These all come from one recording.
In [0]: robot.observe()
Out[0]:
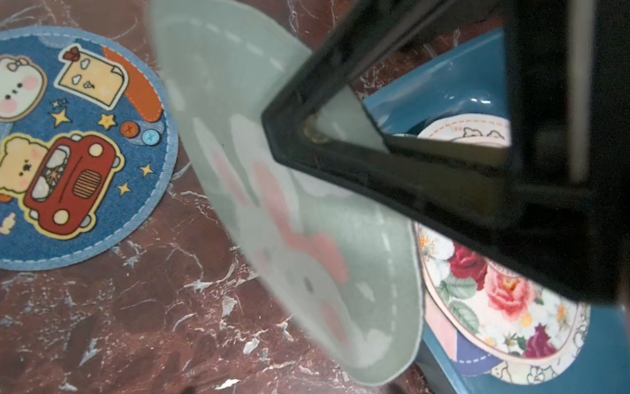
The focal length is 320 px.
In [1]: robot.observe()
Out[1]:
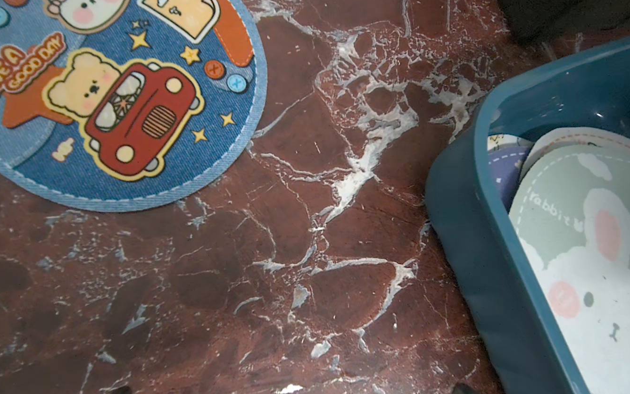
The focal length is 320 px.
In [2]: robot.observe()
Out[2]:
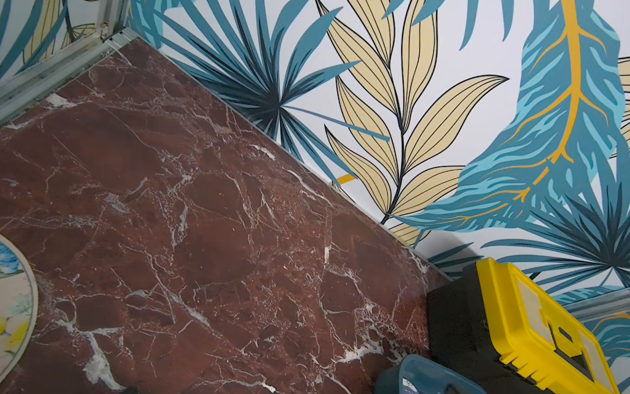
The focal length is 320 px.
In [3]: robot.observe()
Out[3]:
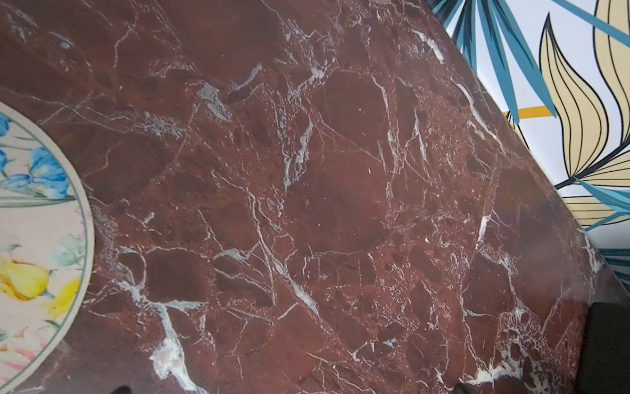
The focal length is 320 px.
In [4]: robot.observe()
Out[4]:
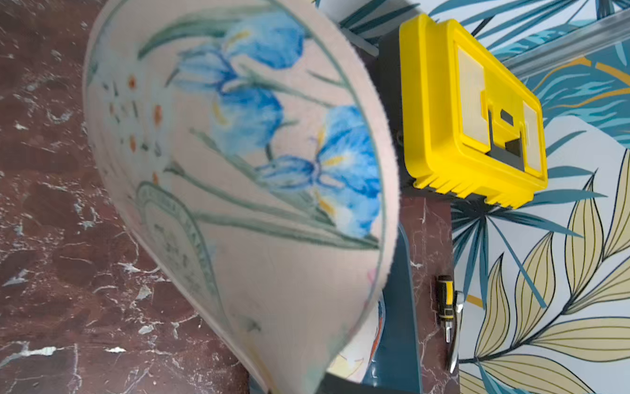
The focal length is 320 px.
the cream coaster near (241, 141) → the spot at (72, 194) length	26.2 cm
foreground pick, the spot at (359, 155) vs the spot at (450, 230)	the spot at (359, 155)
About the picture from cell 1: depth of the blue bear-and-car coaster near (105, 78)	19.0 cm
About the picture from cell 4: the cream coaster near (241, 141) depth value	7.5 cm
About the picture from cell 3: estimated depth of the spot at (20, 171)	17.7 cm
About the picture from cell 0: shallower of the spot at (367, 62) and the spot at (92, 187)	the spot at (367, 62)
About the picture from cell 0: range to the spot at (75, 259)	20.5 cm
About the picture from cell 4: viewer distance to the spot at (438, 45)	36.5 cm
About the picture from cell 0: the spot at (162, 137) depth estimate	24.6 cm
